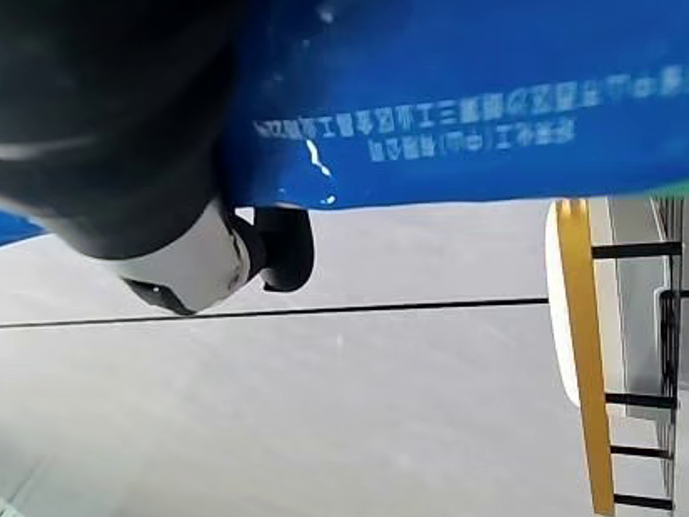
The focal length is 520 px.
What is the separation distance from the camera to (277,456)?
32.82 inches

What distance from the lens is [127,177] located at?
0.064 meters

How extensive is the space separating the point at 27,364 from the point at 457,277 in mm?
840

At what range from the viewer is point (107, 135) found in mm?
57

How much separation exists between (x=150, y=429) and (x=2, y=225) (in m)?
0.912

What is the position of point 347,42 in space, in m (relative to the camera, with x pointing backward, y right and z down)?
(-0.068, 0.000, -0.028)

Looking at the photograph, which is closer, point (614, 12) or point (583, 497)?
point (614, 12)

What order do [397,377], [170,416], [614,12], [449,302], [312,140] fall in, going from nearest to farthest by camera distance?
[614,12]
[312,140]
[449,302]
[397,377]
[170,416]

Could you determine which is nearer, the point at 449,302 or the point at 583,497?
the point at 449,302

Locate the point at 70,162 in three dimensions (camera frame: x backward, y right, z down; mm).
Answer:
(-58, -32, -11)

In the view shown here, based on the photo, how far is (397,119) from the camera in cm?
7.3

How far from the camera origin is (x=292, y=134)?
0.259 ft

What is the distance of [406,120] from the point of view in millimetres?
73

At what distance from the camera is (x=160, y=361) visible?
768 mm

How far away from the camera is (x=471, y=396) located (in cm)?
59.9

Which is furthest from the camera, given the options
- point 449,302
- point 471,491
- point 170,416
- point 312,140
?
point 170,416

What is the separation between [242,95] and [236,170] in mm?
14

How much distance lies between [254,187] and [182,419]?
86.7 centimetres

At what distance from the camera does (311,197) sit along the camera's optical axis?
0.088 meters

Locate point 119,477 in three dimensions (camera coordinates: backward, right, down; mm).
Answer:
(-1141, -497, 481)

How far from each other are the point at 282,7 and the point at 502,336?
0.497m

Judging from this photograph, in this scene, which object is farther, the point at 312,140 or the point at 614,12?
the point at 312,140
